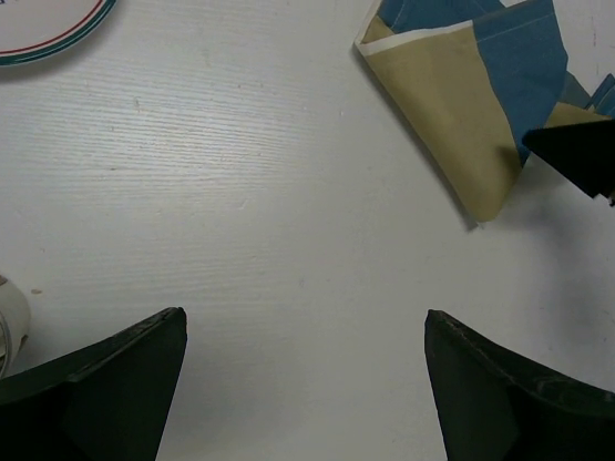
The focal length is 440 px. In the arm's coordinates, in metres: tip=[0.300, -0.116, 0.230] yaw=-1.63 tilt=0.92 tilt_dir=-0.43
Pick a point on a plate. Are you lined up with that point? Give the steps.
Plate: pixel (14, 32)
Going straight down, the gripper lands at: (196, 279)
Offset right in the picture ~ -0.117 m
Offset up in the picture ~ 0.166 m
Picture right, in the arm's axes = (cos(yaw), sin(yaw)) = (cos(-1.63), sin(-1.63)) = (-0.059, -0.998)
Picture up, in the arm's axes = (-sin(yaw), cos(yaw)) = (0.998, -0.059)
Move = offset right * picture right + offset up * picture up = -0.117 * (-0.059, -0.998) + 0.166 * (0.998, -0.059) = (0.173, 0.107) m
New position = tip + move = (0.300, -0.116) + (0.173, 0.107) = (0.473, -0.009) m
Distance to move = sqrt(0.173**2 + 0.107**2) = 0.203 m
Lined up (within 0.02 m)? 0.203 >= 0.02, so no
